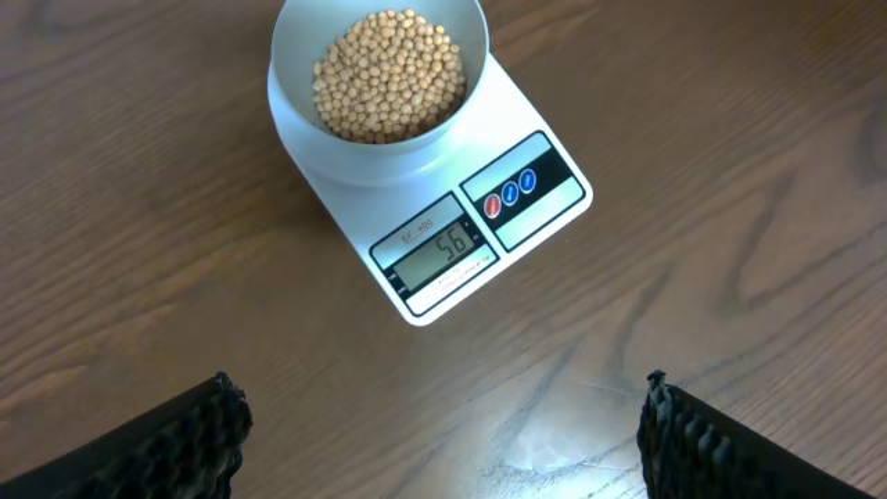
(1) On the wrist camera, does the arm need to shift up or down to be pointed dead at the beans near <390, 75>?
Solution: up
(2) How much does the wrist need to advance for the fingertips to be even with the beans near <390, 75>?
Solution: 0.228 metres
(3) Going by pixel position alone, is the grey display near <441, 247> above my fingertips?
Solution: yes
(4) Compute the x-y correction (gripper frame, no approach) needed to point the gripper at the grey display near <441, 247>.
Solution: left: 0.003 metres, down: 0.056 metres
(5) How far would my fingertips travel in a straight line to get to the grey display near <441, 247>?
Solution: 0.202 metres
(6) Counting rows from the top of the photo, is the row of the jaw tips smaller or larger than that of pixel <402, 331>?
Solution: larger
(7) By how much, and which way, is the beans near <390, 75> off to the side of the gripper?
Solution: left: 0.035 metres
